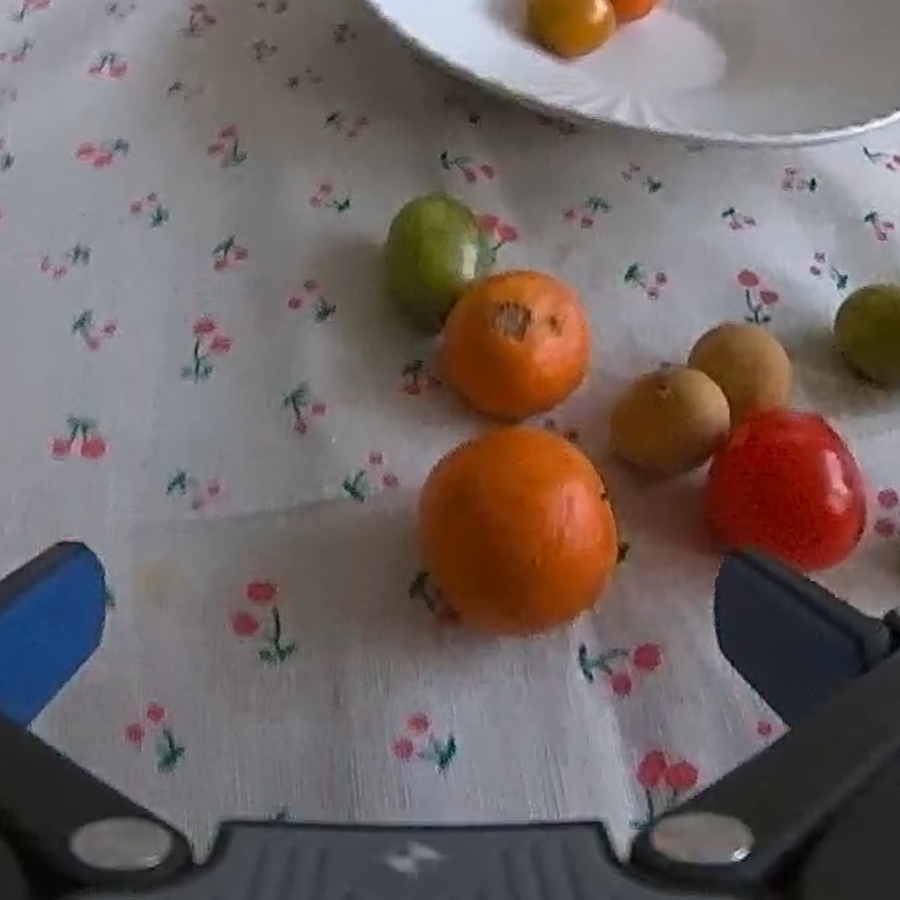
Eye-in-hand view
Suppose the robot is aiming for the large orange @ (514, 510) but is positioned above the red tomato @ (787, 481) by mistake. To fix this, should it move left or right? Answer: left
Which way, left or right in the camera view, would the large orange @ (514, 510) need to slide to close the horizontal gap with the red tomato @ (787, 481)? Answer: right
